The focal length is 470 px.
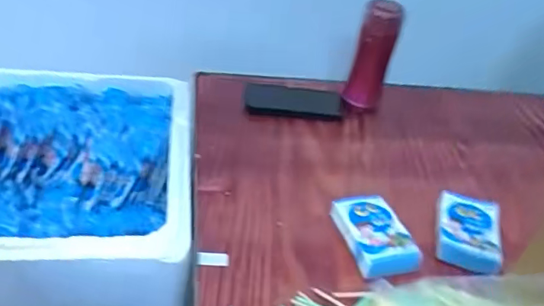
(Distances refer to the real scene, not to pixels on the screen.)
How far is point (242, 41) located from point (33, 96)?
0.345m

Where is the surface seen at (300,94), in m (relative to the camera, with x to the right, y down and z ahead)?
(0.054, -0.109, 0.887)

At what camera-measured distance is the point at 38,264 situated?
1.580 ft

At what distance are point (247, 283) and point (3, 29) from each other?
820mm

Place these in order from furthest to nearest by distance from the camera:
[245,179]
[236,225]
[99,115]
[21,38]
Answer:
1. [21,38]
2. [99,115]
3. [245,179]
4. [236,225]

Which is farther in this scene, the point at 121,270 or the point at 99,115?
the point at 99,115

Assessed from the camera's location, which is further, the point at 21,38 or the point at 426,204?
the point at 21,38

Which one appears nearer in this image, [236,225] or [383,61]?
[236,225]

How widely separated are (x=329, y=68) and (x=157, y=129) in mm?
344

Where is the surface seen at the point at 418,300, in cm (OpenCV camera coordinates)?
(14.8, 14.9, 48.1)

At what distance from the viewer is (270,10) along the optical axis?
0.613m

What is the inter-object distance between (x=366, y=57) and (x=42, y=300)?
589 mm

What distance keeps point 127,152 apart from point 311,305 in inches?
14.11

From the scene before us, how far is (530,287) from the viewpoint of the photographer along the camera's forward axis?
45.6 centimetres

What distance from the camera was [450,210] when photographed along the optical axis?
0.616 meters

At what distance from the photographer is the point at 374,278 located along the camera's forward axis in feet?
1.771

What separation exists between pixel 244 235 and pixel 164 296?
11.3 cm

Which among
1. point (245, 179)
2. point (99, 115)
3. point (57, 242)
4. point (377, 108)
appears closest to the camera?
point (57, 242)

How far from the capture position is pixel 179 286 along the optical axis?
1.720 feet

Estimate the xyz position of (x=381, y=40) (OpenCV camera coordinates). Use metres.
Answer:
(0.178, -0.181, 0.766)

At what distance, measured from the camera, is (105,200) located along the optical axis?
2.319 ft

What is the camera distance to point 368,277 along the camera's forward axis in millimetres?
541

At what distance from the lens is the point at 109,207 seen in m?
0.711
